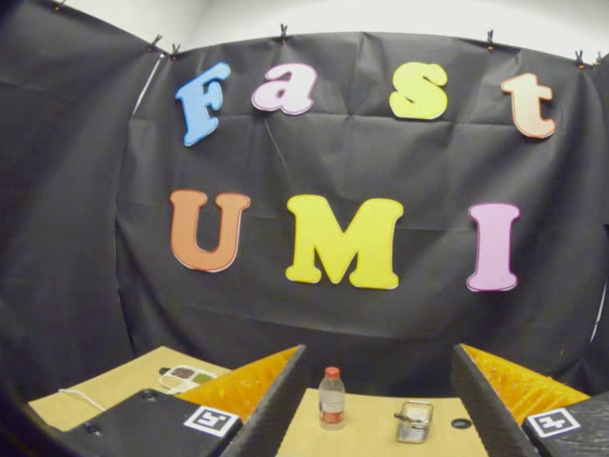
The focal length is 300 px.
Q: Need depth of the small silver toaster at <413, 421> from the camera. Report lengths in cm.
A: 52.1 cm
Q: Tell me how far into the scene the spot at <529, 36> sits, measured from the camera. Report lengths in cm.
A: 70.3 cm
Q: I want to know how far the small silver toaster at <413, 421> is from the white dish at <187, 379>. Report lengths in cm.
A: 63.6 cm
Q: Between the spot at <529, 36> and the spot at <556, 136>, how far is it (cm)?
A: 54.8 cm
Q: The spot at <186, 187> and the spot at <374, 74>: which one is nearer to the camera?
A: the spot at <374, 74>
